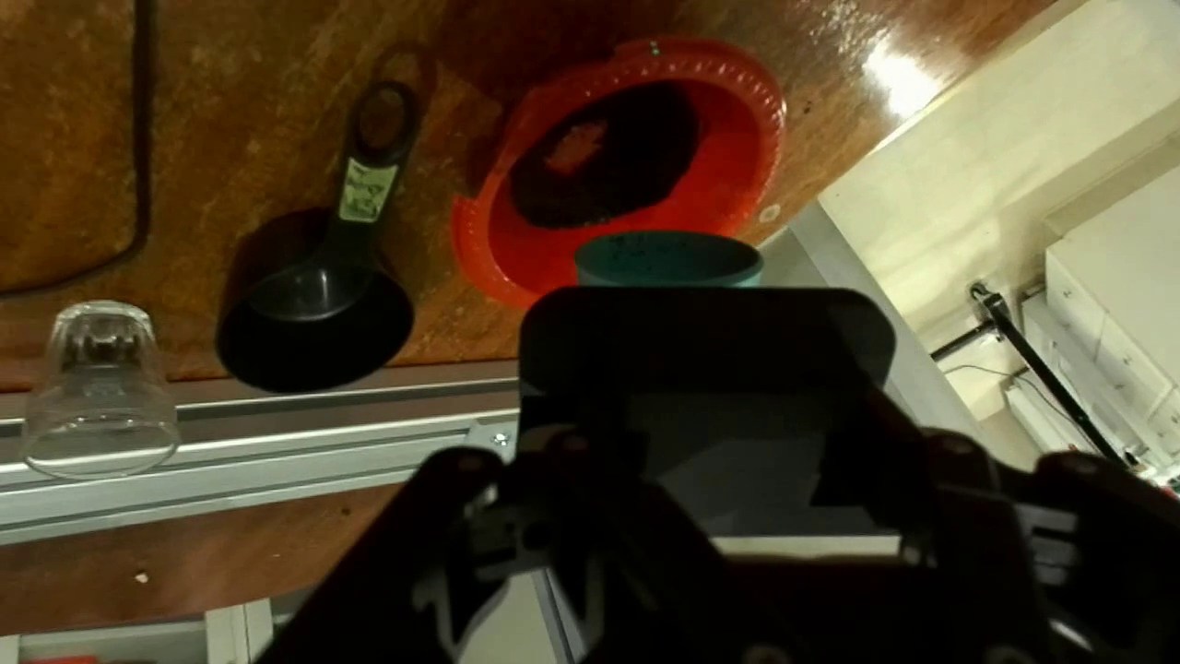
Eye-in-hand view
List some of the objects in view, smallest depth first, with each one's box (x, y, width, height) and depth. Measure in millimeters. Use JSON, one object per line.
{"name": "clear plastic cup", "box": [22, 301, 158, 179], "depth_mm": 263}
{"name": "red plastic bowl", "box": [452, 38, 333, 270], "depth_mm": 270}
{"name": "black measuring scoop", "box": [217, 81, 203, 312], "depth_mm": 324}
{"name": "white drawer cabinet", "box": [1096, 320, 76, 98], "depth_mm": 2609}
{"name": "white drawer cabinet", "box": [1045, 247, 61, 110], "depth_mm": 2704}
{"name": "white drawer cabinet", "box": [1021, 295, 153, 173], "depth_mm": 3133}

